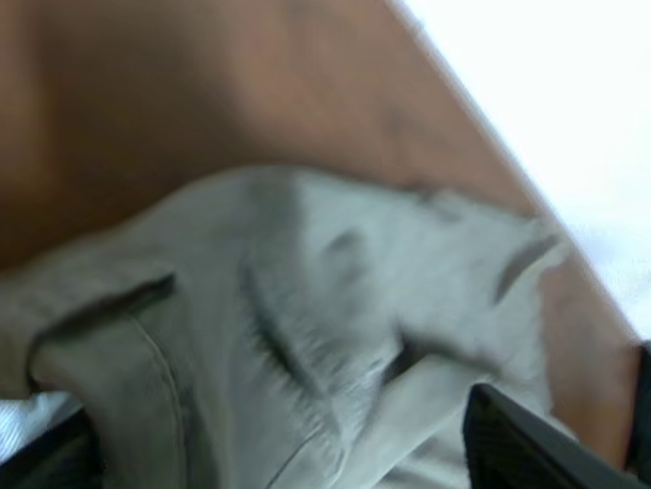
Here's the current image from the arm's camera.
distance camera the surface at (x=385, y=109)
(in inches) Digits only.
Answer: 14.1
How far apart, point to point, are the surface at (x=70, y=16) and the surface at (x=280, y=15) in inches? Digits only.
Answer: 5.1
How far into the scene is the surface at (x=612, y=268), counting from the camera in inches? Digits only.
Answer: 24.6
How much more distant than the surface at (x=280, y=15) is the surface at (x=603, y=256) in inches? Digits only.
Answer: 12.5
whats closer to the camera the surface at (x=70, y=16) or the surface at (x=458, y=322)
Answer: surface at (x=70, y=16)
